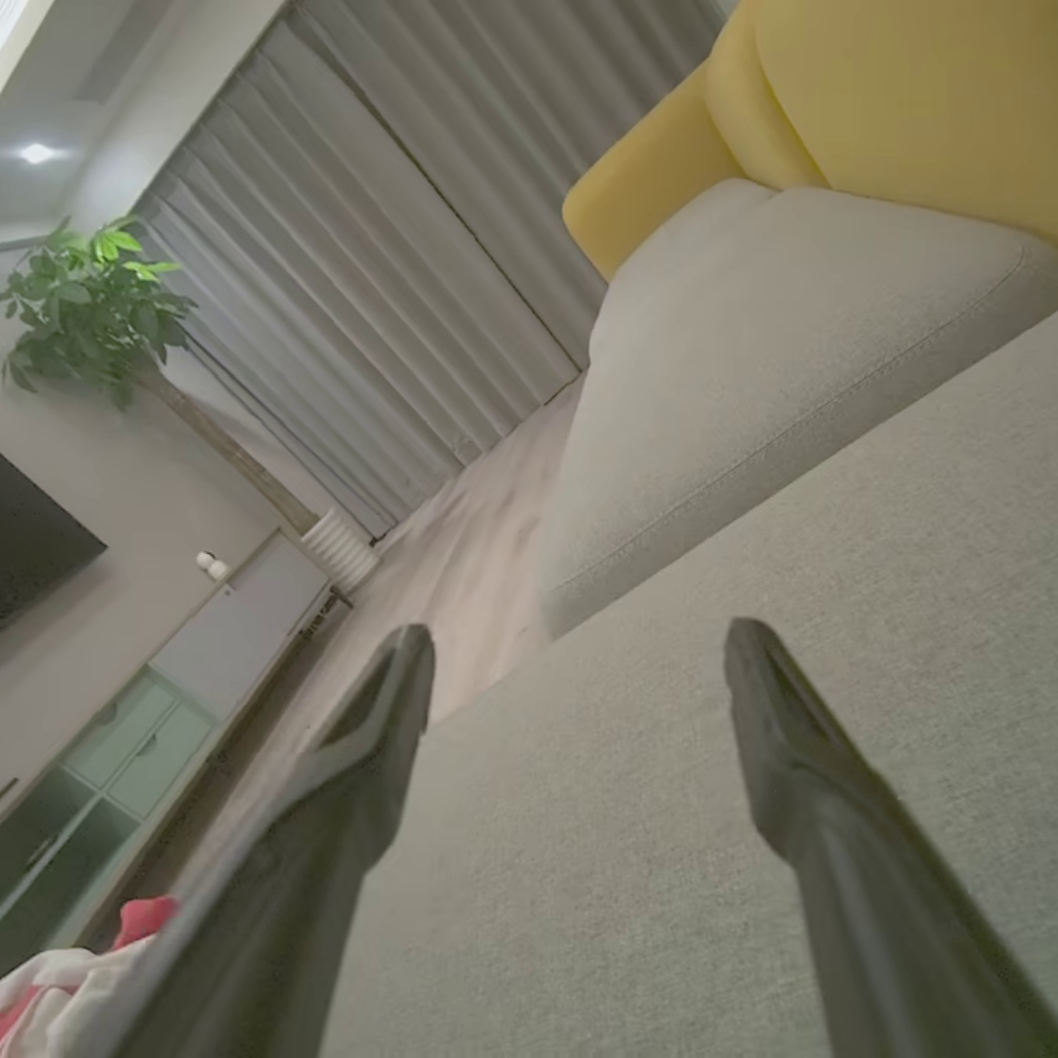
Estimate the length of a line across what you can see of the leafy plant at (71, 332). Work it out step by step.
True size ~ 81.7 cm
Edges: (19, 387), (148, 255)
Size in the image = sqrt((148 - 19)**2 + (387 - 255)**2) = 185 px
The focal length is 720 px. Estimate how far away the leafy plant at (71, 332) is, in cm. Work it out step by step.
Distance from the camera = focal length * true size / size in the image = 720 * 81.7 / 185 = 318.0 cm
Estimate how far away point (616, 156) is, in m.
2.587
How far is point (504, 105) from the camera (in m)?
3.301
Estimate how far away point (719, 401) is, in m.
0.698
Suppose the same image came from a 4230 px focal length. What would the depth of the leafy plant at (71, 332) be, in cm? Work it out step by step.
Distance from the camera = focal length * true size / size in the image = 4230 * 81.7 / 185 = 1868.1 cm
